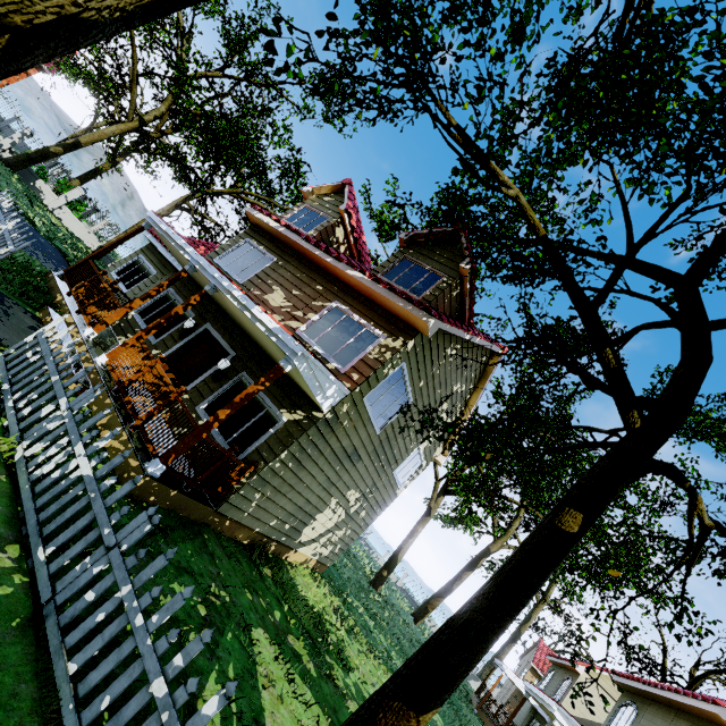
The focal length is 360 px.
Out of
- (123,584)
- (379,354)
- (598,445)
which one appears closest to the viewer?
(123,584)

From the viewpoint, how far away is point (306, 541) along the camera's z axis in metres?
10.7

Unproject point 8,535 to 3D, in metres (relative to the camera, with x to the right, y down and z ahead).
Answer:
(-3.21, 1.56, 3.28)

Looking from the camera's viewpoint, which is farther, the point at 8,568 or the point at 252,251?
the point at 252,251

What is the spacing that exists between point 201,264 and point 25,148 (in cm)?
5081

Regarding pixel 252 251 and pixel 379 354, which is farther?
pixel 252 251

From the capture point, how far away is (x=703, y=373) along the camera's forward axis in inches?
185

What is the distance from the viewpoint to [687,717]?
1154 centimetres

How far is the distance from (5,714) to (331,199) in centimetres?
1328

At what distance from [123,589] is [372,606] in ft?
57.4

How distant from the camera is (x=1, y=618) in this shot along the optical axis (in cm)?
272

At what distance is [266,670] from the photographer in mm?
5098

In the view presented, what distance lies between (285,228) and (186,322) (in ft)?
13.8

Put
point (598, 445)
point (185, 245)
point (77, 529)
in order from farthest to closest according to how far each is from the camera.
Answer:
point (185, 245) → point (598, 445) → point (77, 529)

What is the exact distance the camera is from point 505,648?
4334 centimetres

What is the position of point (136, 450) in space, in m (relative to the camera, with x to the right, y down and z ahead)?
(-3.61, 1.40, 5.79)

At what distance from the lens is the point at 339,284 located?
10094mm

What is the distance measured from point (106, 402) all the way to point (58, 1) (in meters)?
5.48

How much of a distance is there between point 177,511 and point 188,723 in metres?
4.49

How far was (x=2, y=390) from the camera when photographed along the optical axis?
4.69 meters

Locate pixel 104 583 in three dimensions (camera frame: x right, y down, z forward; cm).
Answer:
(-213, 182, 300)

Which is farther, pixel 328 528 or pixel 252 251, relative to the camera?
pixel 252 251

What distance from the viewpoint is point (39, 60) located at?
3.19 metres
